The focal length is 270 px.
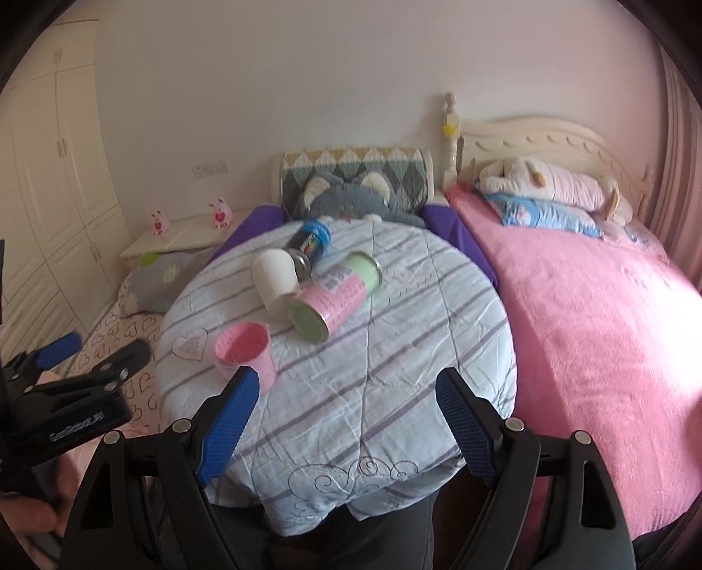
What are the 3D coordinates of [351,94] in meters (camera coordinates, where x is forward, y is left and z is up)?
(1.030, -0.029, 1.000)

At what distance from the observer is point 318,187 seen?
107.5 centimetres

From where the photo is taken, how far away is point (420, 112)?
1.05 metres

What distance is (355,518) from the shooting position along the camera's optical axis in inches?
12.08

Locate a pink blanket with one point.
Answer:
(592, 329)

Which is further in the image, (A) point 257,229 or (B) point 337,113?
(B) point 337,113

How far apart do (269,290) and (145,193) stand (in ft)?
6.01

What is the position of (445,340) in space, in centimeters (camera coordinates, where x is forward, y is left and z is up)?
(32.8, -12.7, -5.1)

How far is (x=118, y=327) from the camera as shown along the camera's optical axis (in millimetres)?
1023

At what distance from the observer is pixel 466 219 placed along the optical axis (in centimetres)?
99.5

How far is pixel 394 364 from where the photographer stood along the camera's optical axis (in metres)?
0.31

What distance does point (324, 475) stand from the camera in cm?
21.8

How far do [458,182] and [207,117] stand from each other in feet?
4.67

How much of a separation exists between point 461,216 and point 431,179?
233 millimetres

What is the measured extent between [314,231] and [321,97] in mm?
1049

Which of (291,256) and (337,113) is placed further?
(337,113)

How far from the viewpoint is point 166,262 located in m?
1.12

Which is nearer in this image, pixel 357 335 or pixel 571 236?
pixel 357 335
